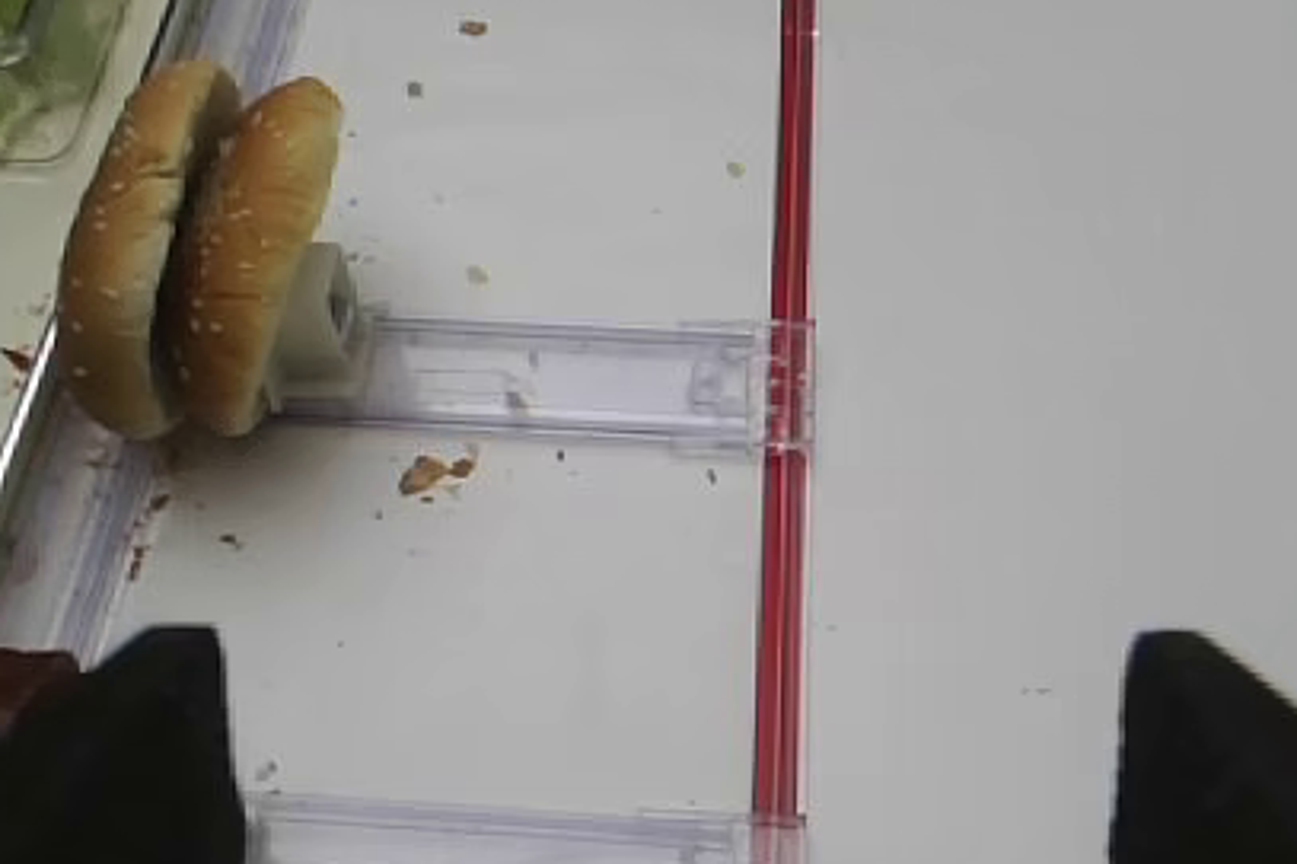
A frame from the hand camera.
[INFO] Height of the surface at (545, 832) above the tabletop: 0.0 centimeters
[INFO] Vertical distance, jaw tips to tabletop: 22.5 centimeters
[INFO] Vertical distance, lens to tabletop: 34.0 centimeters
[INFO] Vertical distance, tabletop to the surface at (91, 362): 6.4 centimeters
